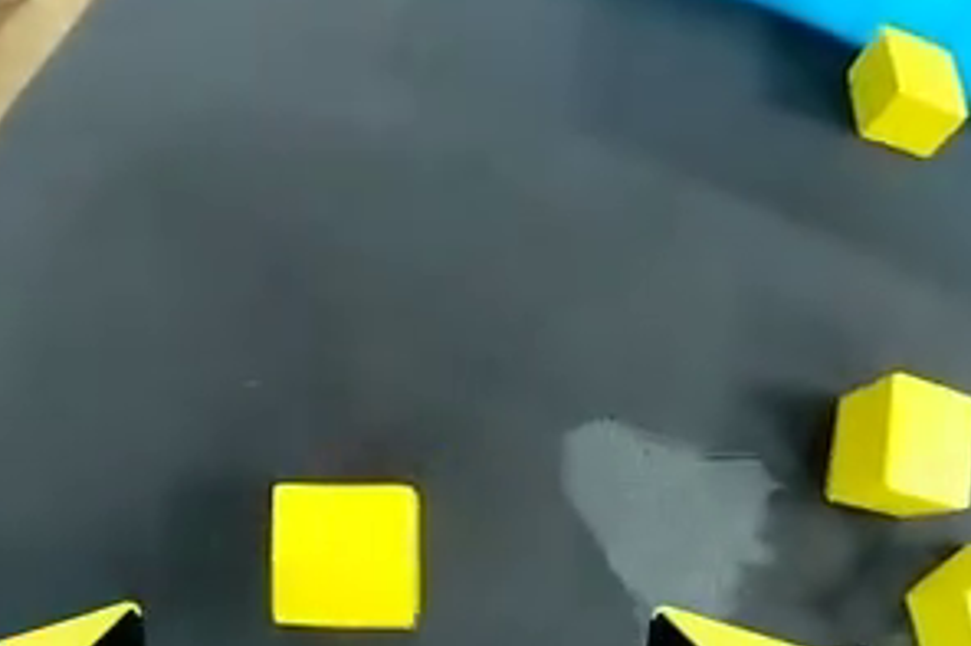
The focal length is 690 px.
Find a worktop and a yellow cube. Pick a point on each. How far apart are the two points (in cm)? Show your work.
Worktop: at (293, 159), depth ≈ 20.3 cm
Yellow cube: at (342, 559), depth ≈ 14.2 cm
Offset across the image ≈ 10.6 cm
Depth offset = 20.3 - 14.2 = 6.1 cm
Distance = √(offset across the image² + depth offset²) = √(10.6² + 6.1²) = 12.2 cm
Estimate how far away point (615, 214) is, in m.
0.190
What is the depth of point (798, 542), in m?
0.161
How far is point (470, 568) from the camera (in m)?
0.168
